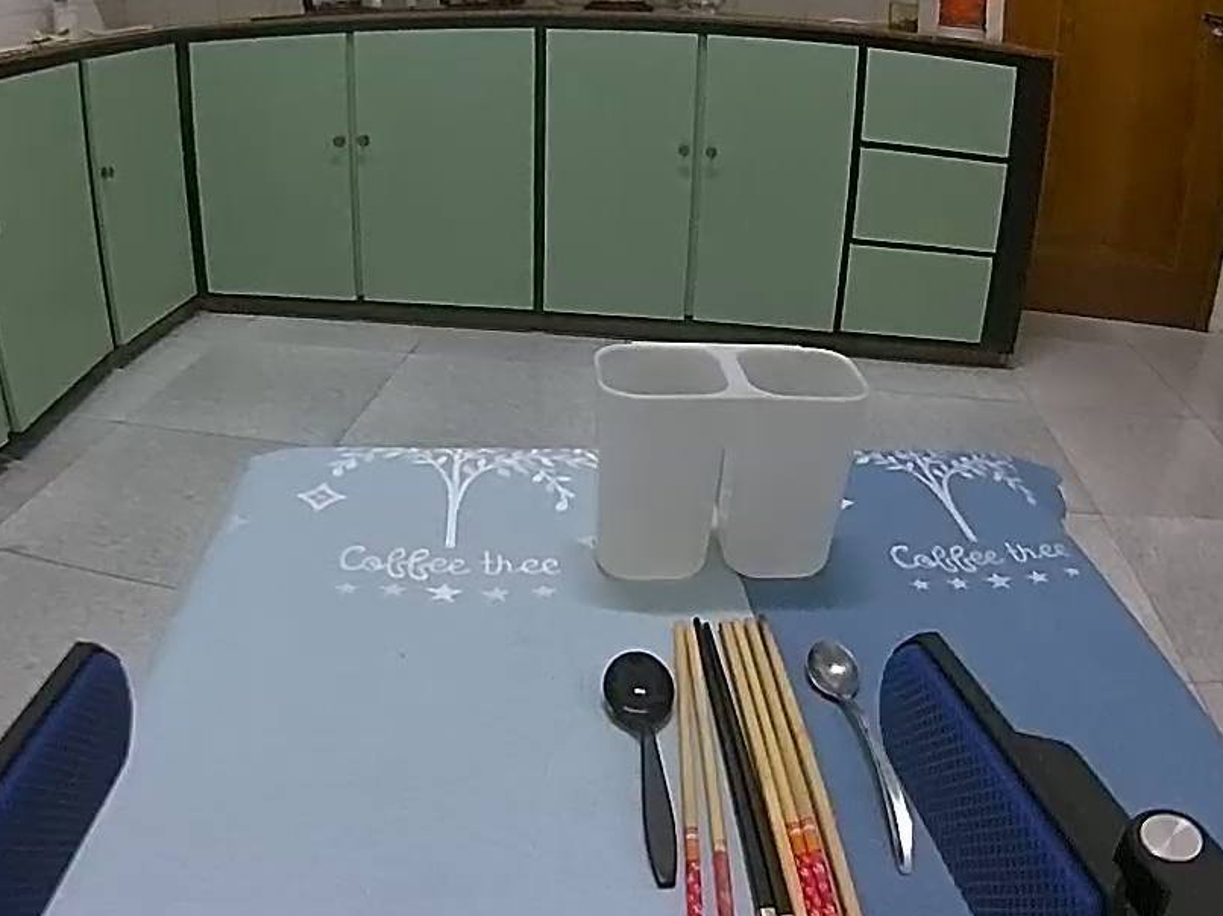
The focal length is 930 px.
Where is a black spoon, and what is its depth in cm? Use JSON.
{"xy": [636, 675], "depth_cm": 44.3}
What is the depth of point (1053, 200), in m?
2.394
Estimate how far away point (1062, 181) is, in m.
2.366
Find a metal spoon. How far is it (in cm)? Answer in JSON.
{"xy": [829, 661], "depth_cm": 45.1}
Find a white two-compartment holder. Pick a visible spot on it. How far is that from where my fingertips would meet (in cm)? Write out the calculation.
Where the fingertips would meet: at (503, 618), depth: about 13.1 cm
White two-compartment holder: at (729, 443), depth: about 50.0 cm
Ahead = object depth - fingertip depth = 50.0 - 13.1 = 36.9 cm
Right of the fingertips: about 12.3 cm
Down from the fingertips: about 0.2 cm
Total distance = sqrt(ahead^2 + right^2 + down^2) = sqrt(36.9^2 + 12.3^2 + 0.2^2) = 38.9 cm
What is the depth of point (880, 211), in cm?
201.6
